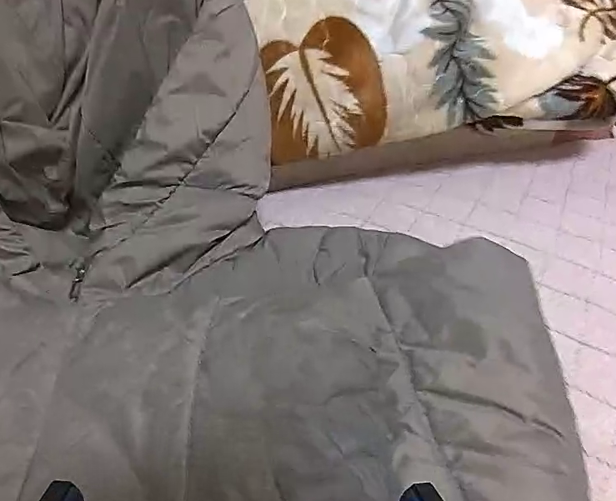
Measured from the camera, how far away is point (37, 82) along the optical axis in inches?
12.07

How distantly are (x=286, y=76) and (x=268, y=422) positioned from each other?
29.1 centimetres

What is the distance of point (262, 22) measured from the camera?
0.382m

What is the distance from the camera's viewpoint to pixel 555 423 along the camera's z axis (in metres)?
0.184

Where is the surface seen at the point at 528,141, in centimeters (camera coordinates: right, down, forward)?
(22.2, -11.7, 47.8)

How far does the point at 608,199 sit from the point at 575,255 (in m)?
0.103

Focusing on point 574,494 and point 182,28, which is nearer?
point 574,494

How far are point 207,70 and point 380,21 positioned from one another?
14.9cm

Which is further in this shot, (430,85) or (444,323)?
(430,85)

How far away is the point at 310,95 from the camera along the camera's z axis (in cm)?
38.8

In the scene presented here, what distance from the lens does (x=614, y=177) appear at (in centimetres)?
42.2

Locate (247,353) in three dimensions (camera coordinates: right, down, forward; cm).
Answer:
(-2.4, 4.0, 19.7)

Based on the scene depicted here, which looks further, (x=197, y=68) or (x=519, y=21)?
(x=519, y=21)

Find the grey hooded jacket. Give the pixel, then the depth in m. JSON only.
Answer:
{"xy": [167, 378], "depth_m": 0.194}

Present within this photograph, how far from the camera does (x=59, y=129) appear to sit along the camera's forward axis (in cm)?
32.6

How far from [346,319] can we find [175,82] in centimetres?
19.2

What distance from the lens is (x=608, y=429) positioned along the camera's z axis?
0.226 metres

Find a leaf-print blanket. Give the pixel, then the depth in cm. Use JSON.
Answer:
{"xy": [417, 11], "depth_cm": 36.4}

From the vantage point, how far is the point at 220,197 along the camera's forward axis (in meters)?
0.322
